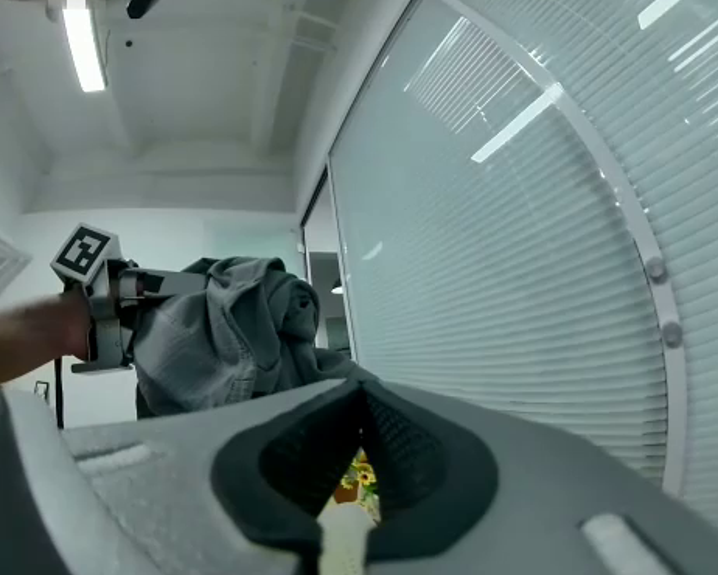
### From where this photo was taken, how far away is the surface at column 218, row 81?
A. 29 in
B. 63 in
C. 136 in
B. 63 in

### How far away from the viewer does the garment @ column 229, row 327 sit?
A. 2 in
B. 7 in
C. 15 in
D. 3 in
B. 7 in

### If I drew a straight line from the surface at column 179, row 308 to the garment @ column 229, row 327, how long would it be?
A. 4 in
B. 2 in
B. 2 in

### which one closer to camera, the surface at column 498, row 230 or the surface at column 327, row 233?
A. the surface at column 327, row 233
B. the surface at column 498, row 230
B. the surface at column 498, row 230

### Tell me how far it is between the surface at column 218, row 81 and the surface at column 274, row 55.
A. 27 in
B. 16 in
A. 27 in

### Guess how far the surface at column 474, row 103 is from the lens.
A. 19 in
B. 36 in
A. 19 in

